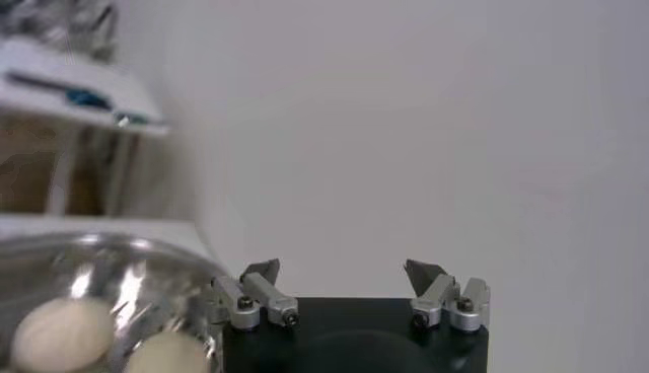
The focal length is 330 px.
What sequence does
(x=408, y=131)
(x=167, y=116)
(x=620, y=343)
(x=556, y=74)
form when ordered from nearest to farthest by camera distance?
(x=620, y=343), (x=556, y=74), (x=408, y=131), (x=167, y=116)

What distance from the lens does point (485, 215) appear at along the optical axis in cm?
35.7

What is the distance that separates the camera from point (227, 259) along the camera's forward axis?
0.768m

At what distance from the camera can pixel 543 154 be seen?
32.2 centimetres

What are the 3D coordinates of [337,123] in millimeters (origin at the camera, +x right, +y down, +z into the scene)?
(14, -104, 536)

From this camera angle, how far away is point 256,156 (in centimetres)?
70.8

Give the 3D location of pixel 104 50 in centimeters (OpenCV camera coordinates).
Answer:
(-89.0, -54.9, 131.1)

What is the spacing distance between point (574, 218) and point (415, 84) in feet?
0.785

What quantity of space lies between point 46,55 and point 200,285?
892 mm

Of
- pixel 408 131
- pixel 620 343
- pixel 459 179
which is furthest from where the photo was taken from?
pixel 408 131

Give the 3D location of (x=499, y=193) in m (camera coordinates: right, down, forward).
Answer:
(0.180, 0.005, 0.348)

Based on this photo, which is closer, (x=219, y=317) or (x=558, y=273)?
(x=219, y=317)

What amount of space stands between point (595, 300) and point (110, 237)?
509 mm

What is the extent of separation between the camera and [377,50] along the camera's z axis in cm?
48.8

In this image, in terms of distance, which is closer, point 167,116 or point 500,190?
point 500,190

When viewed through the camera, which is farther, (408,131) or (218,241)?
(218,241)

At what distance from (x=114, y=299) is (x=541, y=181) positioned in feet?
1.582

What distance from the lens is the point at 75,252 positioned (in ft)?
1.228

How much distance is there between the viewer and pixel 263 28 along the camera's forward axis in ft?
2.372

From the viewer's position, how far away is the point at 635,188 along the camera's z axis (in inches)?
10.65

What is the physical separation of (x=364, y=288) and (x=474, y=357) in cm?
34.7

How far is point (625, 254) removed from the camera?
0.887ft

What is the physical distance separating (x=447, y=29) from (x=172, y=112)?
94.2 centimetres
